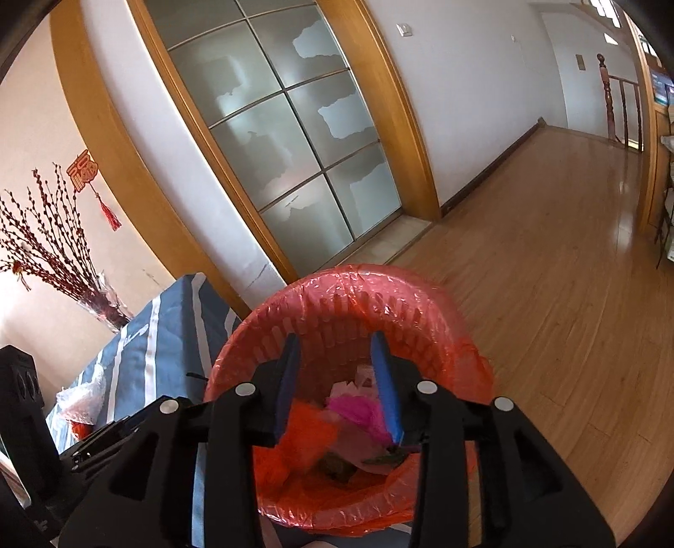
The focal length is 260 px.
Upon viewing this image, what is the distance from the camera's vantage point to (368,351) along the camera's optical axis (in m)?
0.387

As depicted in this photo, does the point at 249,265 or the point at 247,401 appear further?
the point at 249,265

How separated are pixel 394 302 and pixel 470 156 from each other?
5.721 ft

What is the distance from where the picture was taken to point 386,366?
0.299 feet

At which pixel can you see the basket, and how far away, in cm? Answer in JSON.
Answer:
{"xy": [350, 286], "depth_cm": 31.0}

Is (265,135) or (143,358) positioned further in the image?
(265,135)

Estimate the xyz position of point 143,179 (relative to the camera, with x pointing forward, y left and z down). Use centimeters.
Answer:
(65.9, 65.9, -32.3)

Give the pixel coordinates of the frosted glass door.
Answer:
[286, 138]

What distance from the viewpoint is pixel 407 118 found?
113.8cm

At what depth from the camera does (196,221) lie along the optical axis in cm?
84.2

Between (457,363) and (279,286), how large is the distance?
1.009 meters

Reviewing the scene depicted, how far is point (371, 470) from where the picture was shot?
0.885 ft

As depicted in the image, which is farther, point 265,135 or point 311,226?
point 311,226

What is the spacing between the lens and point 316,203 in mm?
1398

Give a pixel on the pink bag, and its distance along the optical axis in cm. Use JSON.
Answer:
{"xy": [357, 410], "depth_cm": 29.0}

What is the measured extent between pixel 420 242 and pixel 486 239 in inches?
15.67

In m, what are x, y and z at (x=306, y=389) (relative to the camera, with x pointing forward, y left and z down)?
(0.369, 0.046, 0.176)

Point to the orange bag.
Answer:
[307, 430]

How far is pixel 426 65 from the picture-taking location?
1067 millimetres

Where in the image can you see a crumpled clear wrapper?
(82, 398)

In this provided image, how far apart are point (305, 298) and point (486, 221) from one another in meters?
1.457

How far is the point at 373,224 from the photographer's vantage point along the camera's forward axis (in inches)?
65.45

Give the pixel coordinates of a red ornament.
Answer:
(84, 170)
